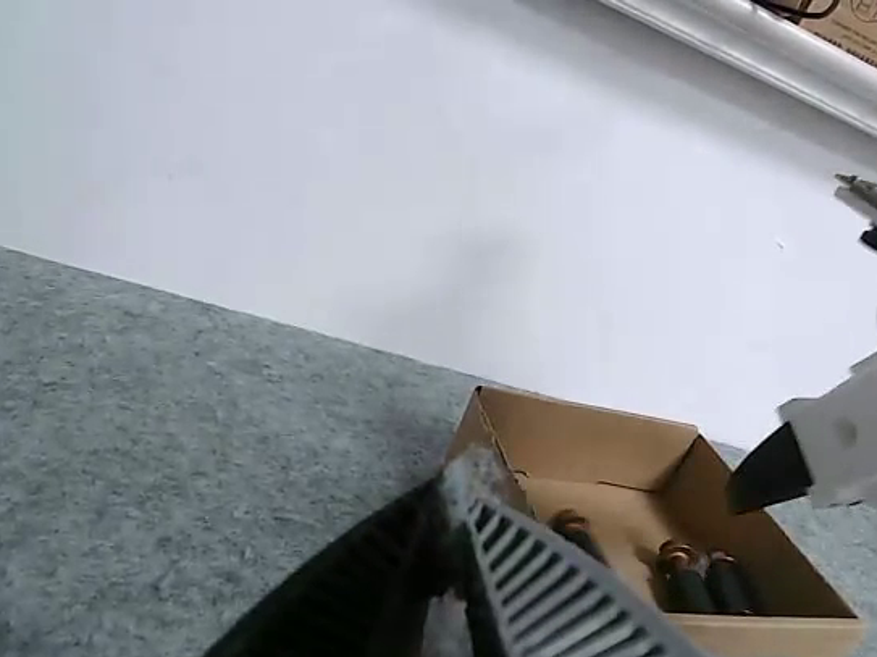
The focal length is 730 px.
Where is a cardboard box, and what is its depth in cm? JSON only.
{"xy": [643, 477], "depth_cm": 44.5}
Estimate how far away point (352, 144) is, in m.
0.41
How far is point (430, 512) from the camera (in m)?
0.12
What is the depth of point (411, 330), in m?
0.47
